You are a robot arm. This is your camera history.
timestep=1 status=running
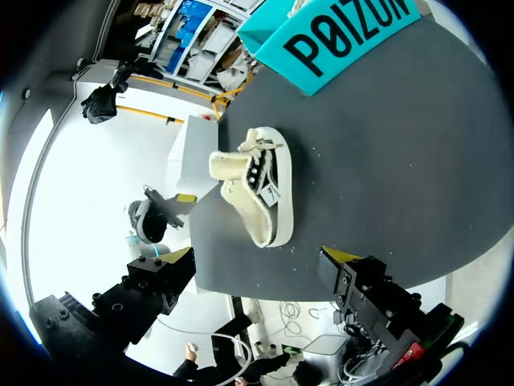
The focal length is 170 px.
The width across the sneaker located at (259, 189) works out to 134 mm.
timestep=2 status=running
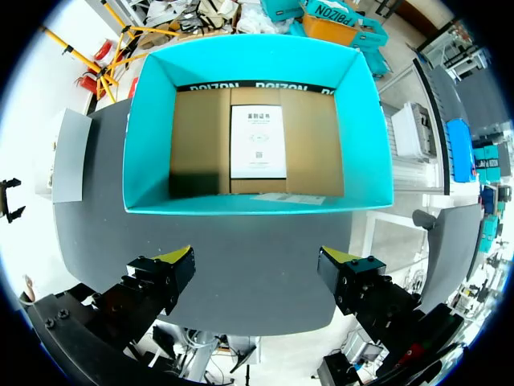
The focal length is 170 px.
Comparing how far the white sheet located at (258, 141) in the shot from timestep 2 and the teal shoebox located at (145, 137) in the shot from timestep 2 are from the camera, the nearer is the teal shoebox.
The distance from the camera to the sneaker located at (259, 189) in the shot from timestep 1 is 295 mm.
